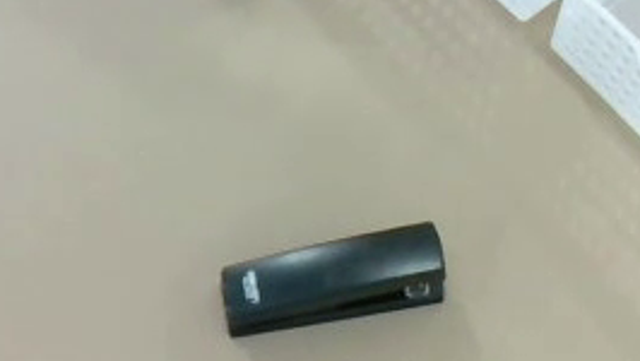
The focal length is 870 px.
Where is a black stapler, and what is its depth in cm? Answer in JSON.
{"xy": [335, 277], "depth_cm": 43.4}
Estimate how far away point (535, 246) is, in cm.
48.4
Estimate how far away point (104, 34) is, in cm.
54.4
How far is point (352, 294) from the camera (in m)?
0.435
